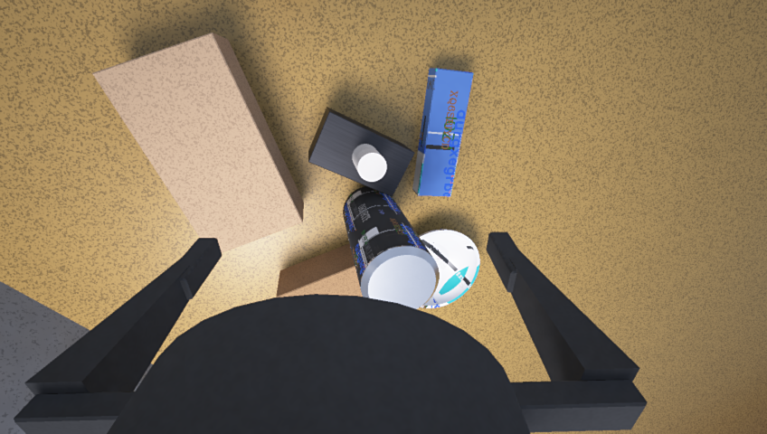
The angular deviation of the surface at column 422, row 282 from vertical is 90°.
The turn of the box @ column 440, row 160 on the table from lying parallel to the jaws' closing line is 83°.
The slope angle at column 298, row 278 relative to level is 90°.
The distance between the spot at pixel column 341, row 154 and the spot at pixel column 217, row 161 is 91 mm.
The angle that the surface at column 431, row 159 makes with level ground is 0°.
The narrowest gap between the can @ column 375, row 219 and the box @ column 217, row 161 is 37 mm.
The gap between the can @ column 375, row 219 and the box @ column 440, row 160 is 22 mm.
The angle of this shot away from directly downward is 26°.
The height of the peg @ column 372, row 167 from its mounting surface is 34 mm.
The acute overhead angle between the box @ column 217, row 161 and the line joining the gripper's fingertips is 73°.
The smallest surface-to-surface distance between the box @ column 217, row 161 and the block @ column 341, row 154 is 23 mm.
